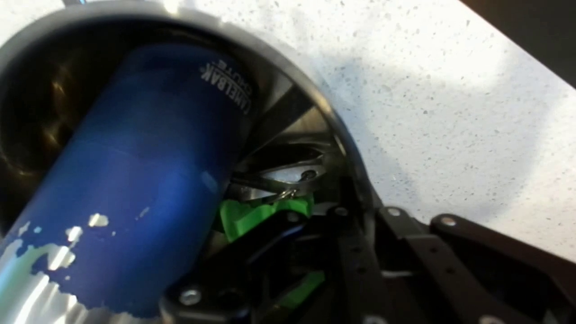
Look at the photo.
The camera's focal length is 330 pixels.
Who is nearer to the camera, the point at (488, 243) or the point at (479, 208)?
The point at (488, 243)
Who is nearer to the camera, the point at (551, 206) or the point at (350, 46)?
The point at (350, 46)
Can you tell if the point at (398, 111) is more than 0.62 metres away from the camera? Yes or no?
No
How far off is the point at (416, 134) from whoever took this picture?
0.285 metres
